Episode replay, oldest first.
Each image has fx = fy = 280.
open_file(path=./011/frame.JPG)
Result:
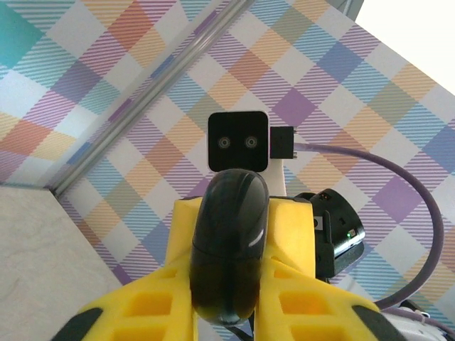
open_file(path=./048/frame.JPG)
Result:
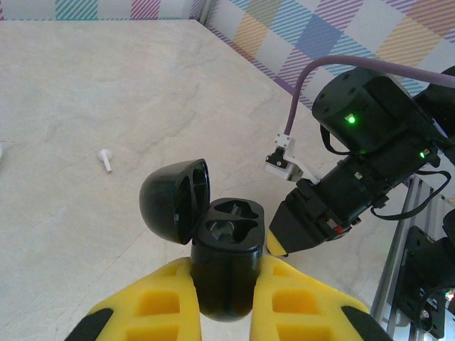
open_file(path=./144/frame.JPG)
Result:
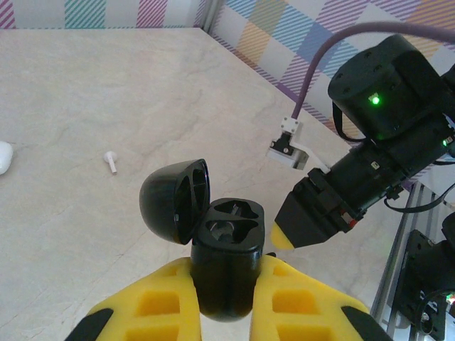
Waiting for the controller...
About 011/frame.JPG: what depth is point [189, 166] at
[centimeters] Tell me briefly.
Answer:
About 80 cm from the camera.
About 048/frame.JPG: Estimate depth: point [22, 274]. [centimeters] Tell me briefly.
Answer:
About 24 cm.
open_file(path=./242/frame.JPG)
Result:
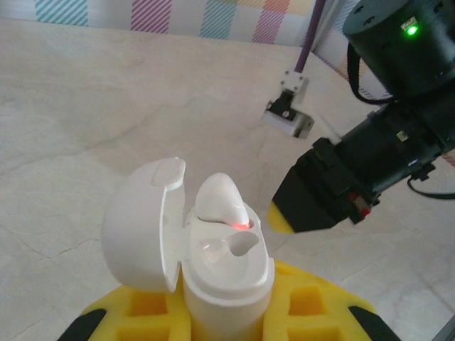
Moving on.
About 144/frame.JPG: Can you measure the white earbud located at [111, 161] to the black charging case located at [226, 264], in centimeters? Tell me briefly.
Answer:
About 32 cm apart.
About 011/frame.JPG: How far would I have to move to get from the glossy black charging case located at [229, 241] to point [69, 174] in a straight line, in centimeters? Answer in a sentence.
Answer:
I get 89 cm.
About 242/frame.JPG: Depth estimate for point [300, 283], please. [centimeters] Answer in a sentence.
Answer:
That's 7 cm.
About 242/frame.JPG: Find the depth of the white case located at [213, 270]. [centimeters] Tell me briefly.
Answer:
Looks like 6 cm.
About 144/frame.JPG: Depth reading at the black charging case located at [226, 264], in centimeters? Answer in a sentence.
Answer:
The black charging case located at [226, 264] sits about 7 cm away.
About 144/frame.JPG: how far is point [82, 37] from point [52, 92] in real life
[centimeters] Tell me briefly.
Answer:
roughly 19 cm
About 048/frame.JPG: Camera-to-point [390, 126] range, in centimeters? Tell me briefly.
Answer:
Estimated at 25 cm.
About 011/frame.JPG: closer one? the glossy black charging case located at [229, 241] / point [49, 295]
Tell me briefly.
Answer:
Going with the glossy black charging case located at [229, 241].
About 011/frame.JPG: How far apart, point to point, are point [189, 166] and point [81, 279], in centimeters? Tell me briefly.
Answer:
About 39 cm, straight-line.
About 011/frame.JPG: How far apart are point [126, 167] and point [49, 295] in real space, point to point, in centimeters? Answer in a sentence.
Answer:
I'd say 41 cm.
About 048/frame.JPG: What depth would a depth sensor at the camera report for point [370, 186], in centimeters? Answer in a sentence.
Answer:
I'd say 28 cm.
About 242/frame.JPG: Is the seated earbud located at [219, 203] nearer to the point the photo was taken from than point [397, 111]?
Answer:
yes
